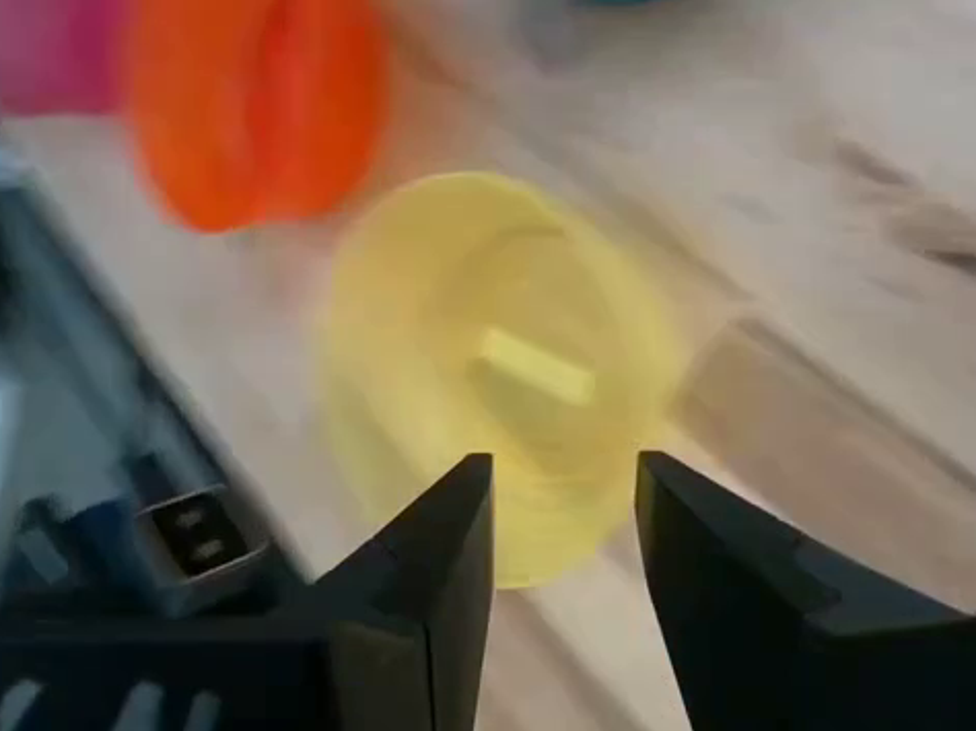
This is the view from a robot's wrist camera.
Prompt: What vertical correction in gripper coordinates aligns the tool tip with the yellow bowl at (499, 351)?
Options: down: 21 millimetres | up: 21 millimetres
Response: down: 21 millimetres

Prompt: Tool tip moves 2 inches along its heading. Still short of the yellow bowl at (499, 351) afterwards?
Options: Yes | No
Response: Yes

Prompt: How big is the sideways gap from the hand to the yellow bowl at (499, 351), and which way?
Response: left: 14 millimetres

